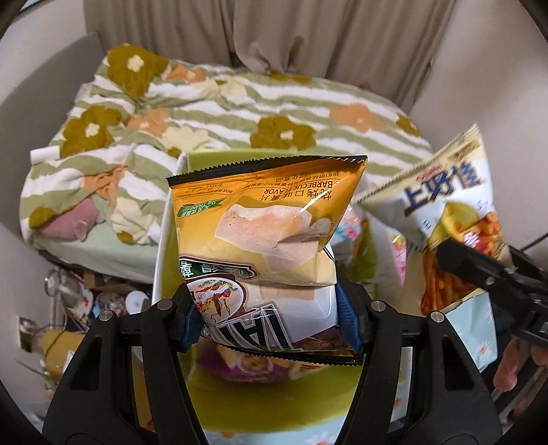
* **the spot at pixel 356,95 depth (from camera) (centimeters):** 95.1
* **depth at the spot at pixel 430,241 (centimeters):** 10.9
* **farther from viewpoint the spot at pixel 190,247 vs the spot at pixel 137,177:** spot at pixel 137,177
* **Euclidean distance the spot at pixel 137,177 to the spot at pixel 430,241 (centimeters):** 64.2
* **lens-to-spot at pixel 228,189 distance (centimeters):** 10.4
* **excess range of the spot at pixel 90,193 relative to the spot at pixel 235,175 (centimeters):** 33.8
* **line length the spot at pixel 235,175 to the spot at pixel 90,193 (centimeters):** 61.3
